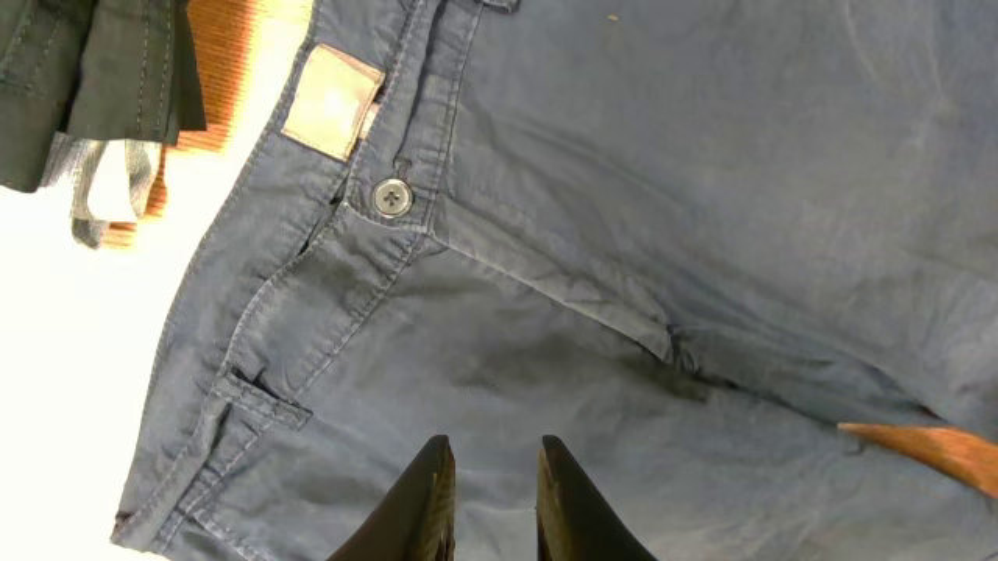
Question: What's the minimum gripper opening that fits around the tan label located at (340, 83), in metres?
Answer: Roughly 0.030 m.

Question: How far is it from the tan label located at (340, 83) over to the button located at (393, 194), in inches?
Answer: Approximately 2.0 in.

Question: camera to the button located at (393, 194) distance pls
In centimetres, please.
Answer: The depth is 22.8 cm.

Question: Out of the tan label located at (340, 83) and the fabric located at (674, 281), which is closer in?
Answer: The nearer one is the tan label.

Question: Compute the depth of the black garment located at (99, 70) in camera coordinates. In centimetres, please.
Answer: Depth: 16.8 cm.

